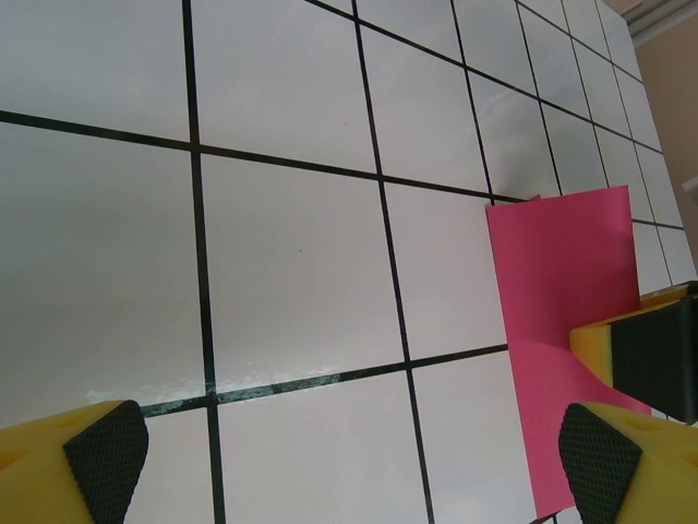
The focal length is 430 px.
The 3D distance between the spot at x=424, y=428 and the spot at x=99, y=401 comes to 14.5 cm.
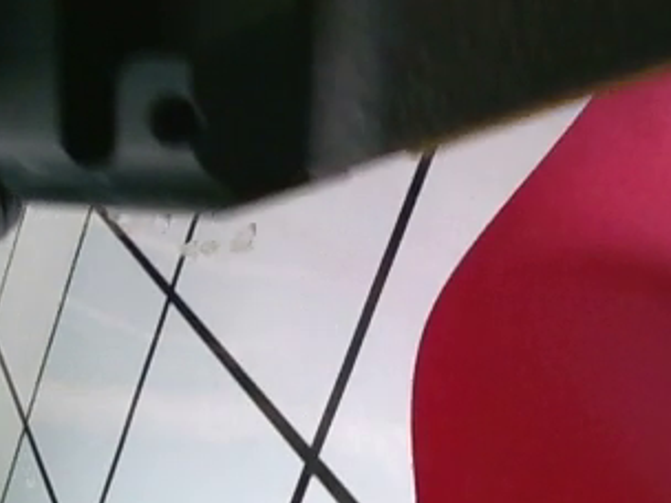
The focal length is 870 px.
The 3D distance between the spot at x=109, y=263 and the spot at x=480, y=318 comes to 20.6 cm.
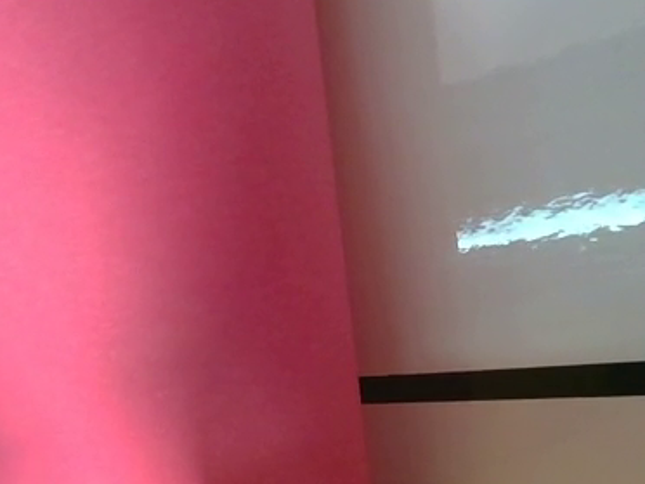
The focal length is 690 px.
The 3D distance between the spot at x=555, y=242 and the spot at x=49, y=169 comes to 7.3 cm.
